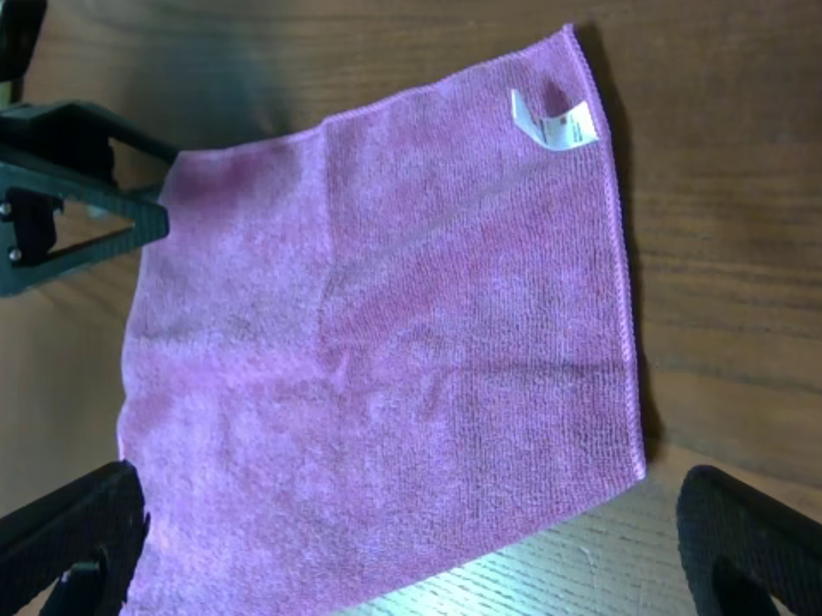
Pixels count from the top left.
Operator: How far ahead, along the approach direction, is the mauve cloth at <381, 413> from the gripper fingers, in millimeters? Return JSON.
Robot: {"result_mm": 138}
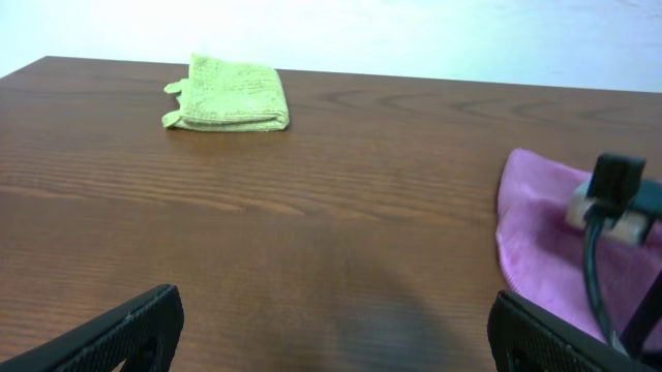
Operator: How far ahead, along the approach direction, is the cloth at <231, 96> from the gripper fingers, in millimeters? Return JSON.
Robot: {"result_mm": 370}
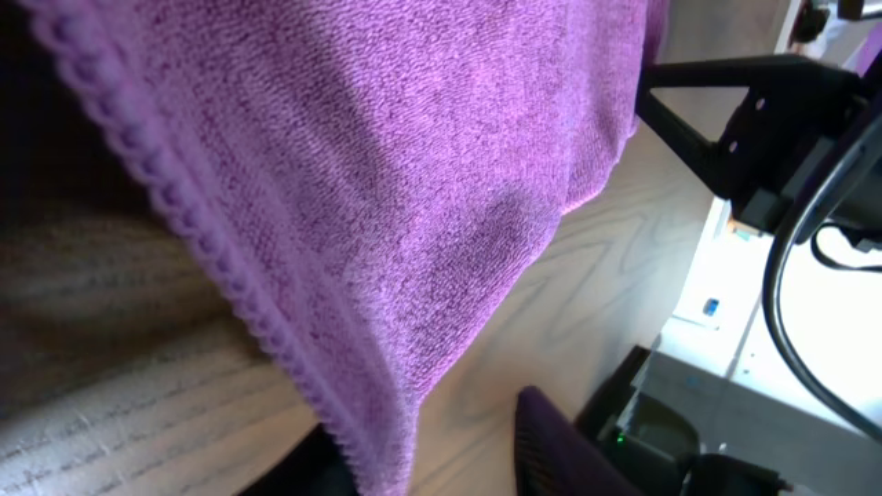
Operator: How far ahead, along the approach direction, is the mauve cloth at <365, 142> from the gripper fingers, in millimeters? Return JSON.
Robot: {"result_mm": 34}
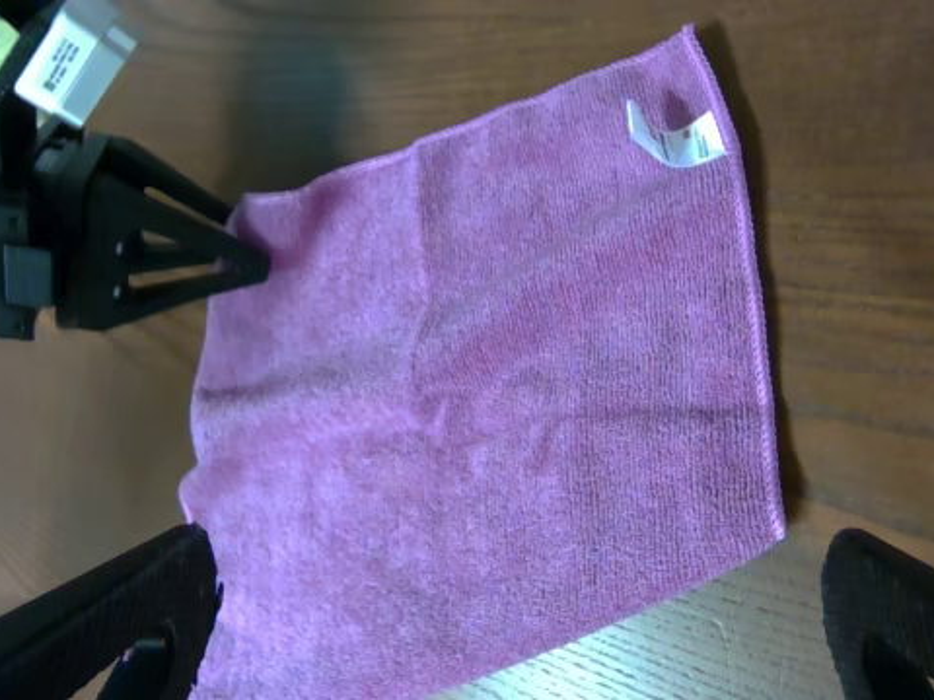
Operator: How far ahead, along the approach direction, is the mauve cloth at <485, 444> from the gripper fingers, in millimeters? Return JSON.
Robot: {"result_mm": 147}
